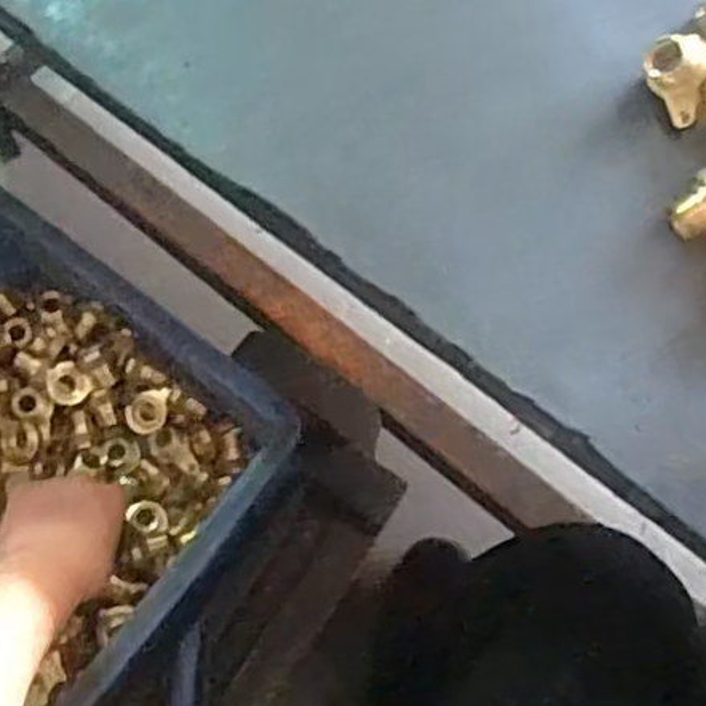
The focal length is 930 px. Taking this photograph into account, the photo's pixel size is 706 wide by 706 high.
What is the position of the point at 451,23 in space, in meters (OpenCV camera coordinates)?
(0.055, -0.186, 0.519)

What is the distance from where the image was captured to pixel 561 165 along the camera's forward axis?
48.6 centimetres

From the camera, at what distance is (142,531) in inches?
26.22

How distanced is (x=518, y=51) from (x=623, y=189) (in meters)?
0.104

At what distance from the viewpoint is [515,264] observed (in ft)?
1.500

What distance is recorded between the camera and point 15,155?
1181mm

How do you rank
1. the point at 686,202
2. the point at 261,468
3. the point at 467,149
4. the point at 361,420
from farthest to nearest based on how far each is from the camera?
the point at 361,420 > the point at 261,468 > the point at 467,149 > the point at 686,202

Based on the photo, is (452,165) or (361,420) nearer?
(452,165)

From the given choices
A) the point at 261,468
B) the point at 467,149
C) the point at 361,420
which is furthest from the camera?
the point at 361,420

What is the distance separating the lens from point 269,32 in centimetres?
49.1

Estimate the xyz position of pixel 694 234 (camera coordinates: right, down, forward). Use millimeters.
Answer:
(158, -56, 444)

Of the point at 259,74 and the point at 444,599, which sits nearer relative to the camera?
the point at 259,74

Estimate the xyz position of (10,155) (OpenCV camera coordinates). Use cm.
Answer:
(-45.2, -26.0, 117.8)

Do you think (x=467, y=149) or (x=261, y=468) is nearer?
(x=467, y=149)

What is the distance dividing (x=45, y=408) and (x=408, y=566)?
0.401 m

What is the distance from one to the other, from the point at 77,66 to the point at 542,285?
0.270 m

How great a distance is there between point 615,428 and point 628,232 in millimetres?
102

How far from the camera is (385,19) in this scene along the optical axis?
51.1cm

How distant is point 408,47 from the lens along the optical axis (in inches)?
20.02

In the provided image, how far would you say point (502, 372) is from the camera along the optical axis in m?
0.430

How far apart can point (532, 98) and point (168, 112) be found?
0.645 ft

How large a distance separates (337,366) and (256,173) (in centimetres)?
47.5

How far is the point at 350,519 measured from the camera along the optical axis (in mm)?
900
